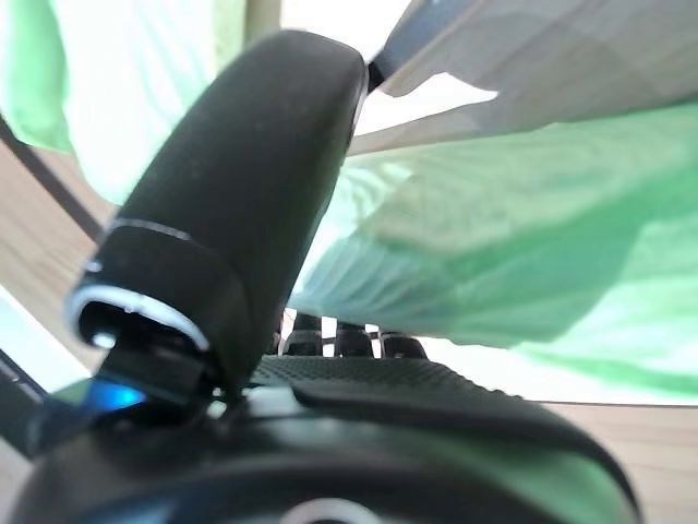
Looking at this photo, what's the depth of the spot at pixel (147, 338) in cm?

5.3 centimetres.

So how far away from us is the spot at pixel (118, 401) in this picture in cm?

5.2 centimetres.

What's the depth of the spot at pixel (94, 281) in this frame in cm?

4.9 centimetres.

